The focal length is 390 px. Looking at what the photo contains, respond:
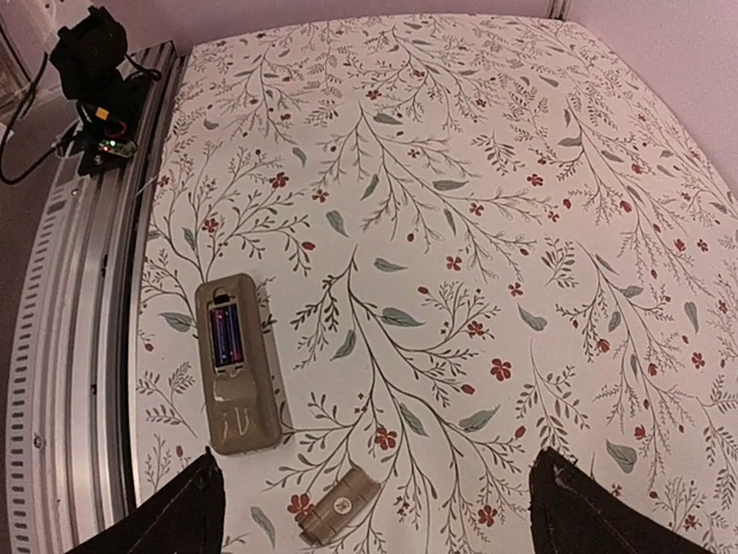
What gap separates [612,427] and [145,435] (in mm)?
348

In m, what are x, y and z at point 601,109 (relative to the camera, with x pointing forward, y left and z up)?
(0.428, -0.306, 0.219)

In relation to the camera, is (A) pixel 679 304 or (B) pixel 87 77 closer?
(A) pixel 679 304

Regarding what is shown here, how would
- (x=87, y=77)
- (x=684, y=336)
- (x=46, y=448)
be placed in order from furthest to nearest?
(x=87, y=77)
(x=684, y=336)
(x=46, y=448)

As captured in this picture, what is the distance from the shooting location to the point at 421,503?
0.225m

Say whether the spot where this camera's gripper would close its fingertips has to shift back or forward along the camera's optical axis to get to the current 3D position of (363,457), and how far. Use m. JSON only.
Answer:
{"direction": "forward", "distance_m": 0.147}

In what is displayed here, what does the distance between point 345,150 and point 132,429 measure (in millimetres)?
317

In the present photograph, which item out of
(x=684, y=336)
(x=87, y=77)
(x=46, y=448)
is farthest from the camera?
(x=87, y=77)

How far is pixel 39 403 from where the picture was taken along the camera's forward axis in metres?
0.245

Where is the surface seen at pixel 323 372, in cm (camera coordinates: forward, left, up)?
(27.0, 3.3, -6.9)

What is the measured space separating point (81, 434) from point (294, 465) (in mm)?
180

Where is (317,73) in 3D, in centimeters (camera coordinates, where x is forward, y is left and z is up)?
(45.1, 6.7, 25.4)

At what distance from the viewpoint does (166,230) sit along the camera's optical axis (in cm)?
33.2

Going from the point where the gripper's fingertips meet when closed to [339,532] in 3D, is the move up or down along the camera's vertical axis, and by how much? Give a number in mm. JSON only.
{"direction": "down", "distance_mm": 113}

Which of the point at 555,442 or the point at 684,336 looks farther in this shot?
the point at 684,336

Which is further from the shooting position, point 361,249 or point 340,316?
point 361,249

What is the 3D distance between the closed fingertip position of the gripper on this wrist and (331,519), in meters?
0.165

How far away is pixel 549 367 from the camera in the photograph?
0.269 m

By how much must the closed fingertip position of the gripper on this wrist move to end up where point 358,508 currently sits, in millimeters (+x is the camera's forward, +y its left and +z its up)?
(129, 9, -97)

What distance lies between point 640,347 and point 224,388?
1.066 ft

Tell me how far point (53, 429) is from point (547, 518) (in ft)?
1.154

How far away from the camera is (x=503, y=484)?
0.751 feet

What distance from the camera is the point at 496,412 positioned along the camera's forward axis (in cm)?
25.3

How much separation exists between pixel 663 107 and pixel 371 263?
52.7cm

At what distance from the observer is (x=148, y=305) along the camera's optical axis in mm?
294

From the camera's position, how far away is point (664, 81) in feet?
1.444

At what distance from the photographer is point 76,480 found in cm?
21.8
